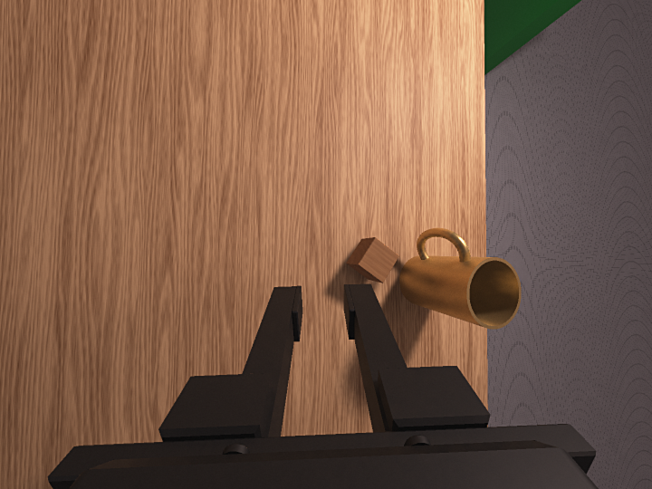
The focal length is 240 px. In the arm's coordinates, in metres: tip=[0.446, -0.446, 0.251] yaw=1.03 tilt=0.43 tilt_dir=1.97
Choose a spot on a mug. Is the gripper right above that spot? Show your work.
Mug: at (453, 282)
Going straight down, the gripper lands at: (286, 272)
Error right in the picture ≈ 0.149 m
Error up in the picture ≈ -0.011 m
Picture right, in the arm's axes = (cos(yaw), sin(yaw)) = (cos(1.03), sin(1.03)) = (0.515, 0.857)
Picture up, in the arm's axes = (-sin(yaw), cos(yaw)) = (-0.857, 0.515)
Move = error right * picture right + error up * picture up = 0.149 * (0.515, 0.857) + (-0.011) * (-0.857, 0.515) = (0.086, 0.122) m
Target = tip + move = (0.446, -0.446) + (0.086, 0.122) = (0.532, -0.324) m
Length of the move = sqrt(0.086^2 + 0.122^2) = 0.149 m
Lined up (within 0.02 m)? 0.149 >= 0.02, so no
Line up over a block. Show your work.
Block: at (372, 259)
Going straight down, the gripper lands at: (286, 272)
Error right in the picture ≈ 0.091 m
Error up in the picture ≈ 0.012 m
Picture right, in the arm's axes = (cos(yaw), sin(yaw)) = (cos(1.03), sin(1.03)) = (0.515, 0.857)
Picture up, in the arm's axes = (-sin(yaw), cos(yaw)) = (-0.857, 0.515)
Move = error right * picture right + error up * picture up = 0.091 * (0.515, 0.857) + 0.012 * (-0.857, 0.515) = (0.037, 0.084) m
Target = tip + move = (0.446, -0.446) + (0.037, 0.084) = (0.483, -0.362) m
Length of the move = sqrt(0.037^2 + 0.084^2) = 0.092 m
Lined up before moving (within 0.02 m)? 0.092 >= 0.02, so no
